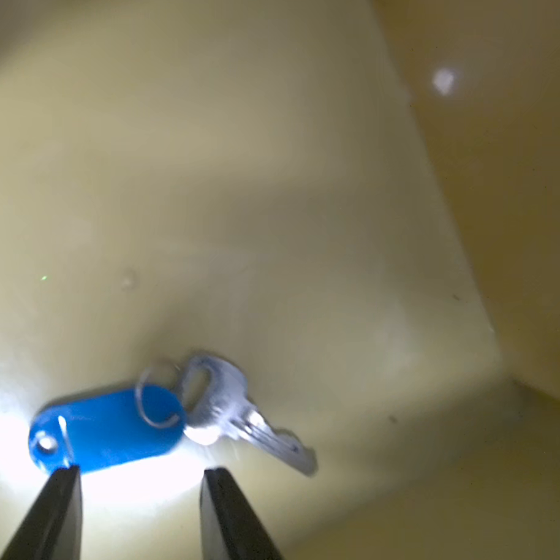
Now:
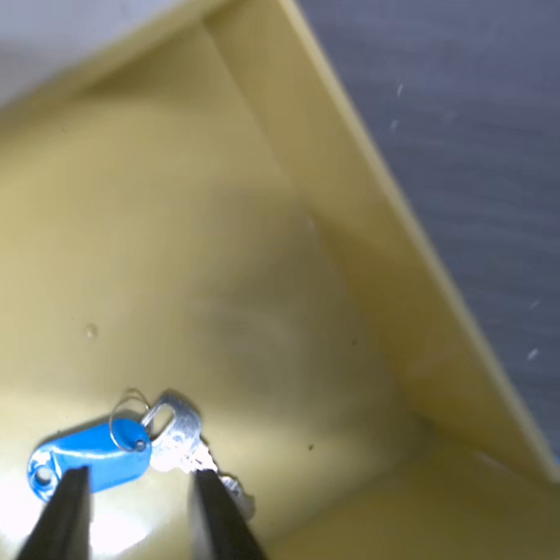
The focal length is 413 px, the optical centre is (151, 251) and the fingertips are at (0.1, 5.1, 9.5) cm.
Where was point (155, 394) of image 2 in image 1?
[189, 355]
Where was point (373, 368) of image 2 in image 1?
[466, 326]
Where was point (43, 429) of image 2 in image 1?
[53, 389]
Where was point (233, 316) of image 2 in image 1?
[311, 264]
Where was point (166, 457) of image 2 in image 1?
[205, 425]
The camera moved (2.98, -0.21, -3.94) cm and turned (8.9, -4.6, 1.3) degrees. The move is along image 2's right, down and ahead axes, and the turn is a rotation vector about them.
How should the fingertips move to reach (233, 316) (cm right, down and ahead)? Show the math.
Same point in image 1: (311, 264)
Lens distortion: small
Corrected for the turn = (311, 264) rotated by (-8.9, 4.6, -1.3) degrees = (355, 326)
Shift in x = 355 − 233 = 122 px
Pixels from centre = 355 − 151 = 204 px
Depth = (focal length × move right − pixels from centre × move ahead) / shift = (413 × 2.98 − 204 × (-3.94)) / 122 = (1230.74 − (-803.76)) / 122 = 2034.5 / 122 = 16.7 cm
Right of the camera = (x − centre x) × depth / focal length = (233 − 151) × 16.7 / 413 = 3.3 cm
Down from the camera = (y − centre y) × depth / focal length = (316 − 251) × 16.7 / 413 = 2.6 cm
From the fingertips = (right, down, depth) − fingertips = (3.3, 2.6, 16.7) − (0.1, 5.1, 9.5) = (3.2, -2.5, 7.2) cm
If I closed now, would that point be between the fingertips? no
